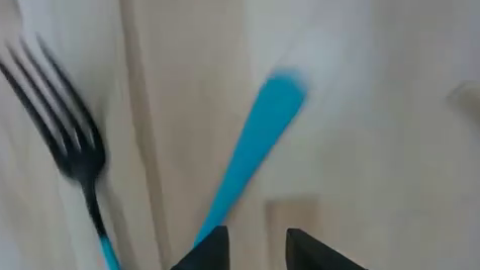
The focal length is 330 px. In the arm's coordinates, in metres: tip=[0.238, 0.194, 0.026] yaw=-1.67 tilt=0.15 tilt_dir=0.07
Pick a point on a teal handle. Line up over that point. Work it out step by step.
Teal handle: pixel (108, 253)
Spot straight below the gripper: (254, 210)
Gap right in the picture ≈ -0.064 m
Gap up in the picture ≈ -0.018 m
Picture right, in the arm's axes = (cos(yaw), sin(yaw)) = (cos(-1.67), sin(-1.67)) = (-0.099, -0.995)
Picture up, in the arm's axes = (-sin(yaw), cos(yaw)) = (0.995, -0.099)
Move = gap right × picture right + gap up × picture up = -0.064 × (-0.099, -0.995) + (-0.018) × (0.995, -0.099) = (-0.012, 0.065) m
Target = tip + move = (0.238, 0.194) + (-0.012, 0.065) = (0.226, 0.259) m
Distance to move = √((-0.012)² + 0.065²) = 0.066 m
Lined up to begin with (within 0.02 m)? 0.066 ≥ 0.02, so no
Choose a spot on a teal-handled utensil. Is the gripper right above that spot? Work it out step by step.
Teal-handled utensil: pixel (279, 101)
Spot straight below the gripper: (254, 210)
Gap right in the picture ≈ 0.010 m
Gap up in the picture ≈ 0.047 m
Picture right, in the arm's axes = (cos(yaw), sin(yaw)) = (cos(-1.67), sin(-1.67)) = (-0.099, -0.995)
Picture up, in the arm's axes = (-sin(yaw), cos(yaw)) = (0.995, -0.099)
Move = gap right × picture right + gap up × picture up = 0.010 × (-0.099, -0.995) + 0.047 × (0.995, -0.099) = (0.046, -0.015) m
Target = tip + move = (0.238, 0.194) + (0.046, -0.015) = (0.284, 0.179) m
Distance to move = √(0.046² + (-0.015)²) = 0.048 m
Lined up (within 0.02 m)? 0.048 ≥ 0.02, so no
